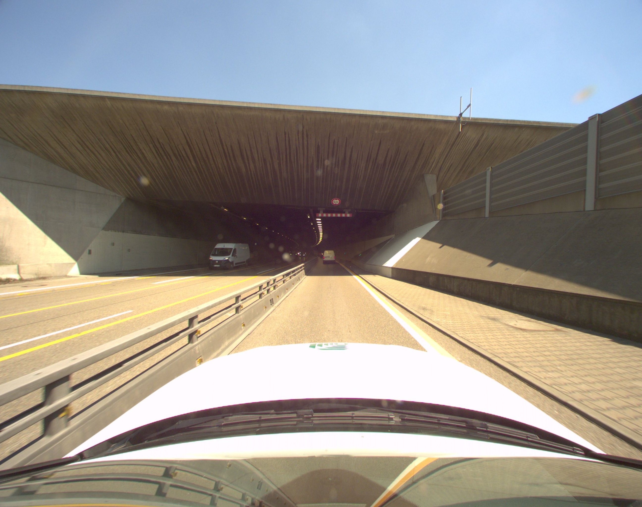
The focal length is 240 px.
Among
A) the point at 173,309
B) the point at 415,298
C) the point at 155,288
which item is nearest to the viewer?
the point at 173,309

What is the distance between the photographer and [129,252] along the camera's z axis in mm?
19316

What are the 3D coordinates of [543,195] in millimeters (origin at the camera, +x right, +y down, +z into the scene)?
(7432, -1896, 8191)

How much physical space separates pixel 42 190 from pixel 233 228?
24.6m

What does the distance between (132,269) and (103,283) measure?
314 inches

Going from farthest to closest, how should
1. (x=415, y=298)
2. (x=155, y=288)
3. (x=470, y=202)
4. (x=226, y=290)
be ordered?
(x=470, y=202) > (x=155, y=288) > (x=226, y=290) > (x=415, y=298)

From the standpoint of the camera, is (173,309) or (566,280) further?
(173,309)

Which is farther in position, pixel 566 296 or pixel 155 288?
pixel 155 288

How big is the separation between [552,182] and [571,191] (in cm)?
78

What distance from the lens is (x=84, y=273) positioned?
1579cm

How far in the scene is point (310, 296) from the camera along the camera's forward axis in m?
8.64

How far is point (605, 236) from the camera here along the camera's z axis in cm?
567

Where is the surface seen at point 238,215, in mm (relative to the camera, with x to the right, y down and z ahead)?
(-9183, -3774, 25313)

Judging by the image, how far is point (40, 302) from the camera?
7.98m

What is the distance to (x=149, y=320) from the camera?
569 cm

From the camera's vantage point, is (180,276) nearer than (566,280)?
No

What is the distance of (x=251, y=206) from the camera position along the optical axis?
20.2 m

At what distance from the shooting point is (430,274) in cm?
1047

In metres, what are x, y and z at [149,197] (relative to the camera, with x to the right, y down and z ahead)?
(-13.70, -4.17, 18.70)

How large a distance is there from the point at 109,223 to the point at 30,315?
14.5 m

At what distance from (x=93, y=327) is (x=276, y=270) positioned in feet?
54.2

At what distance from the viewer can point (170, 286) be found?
37.0 ft

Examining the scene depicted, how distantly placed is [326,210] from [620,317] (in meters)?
17.8
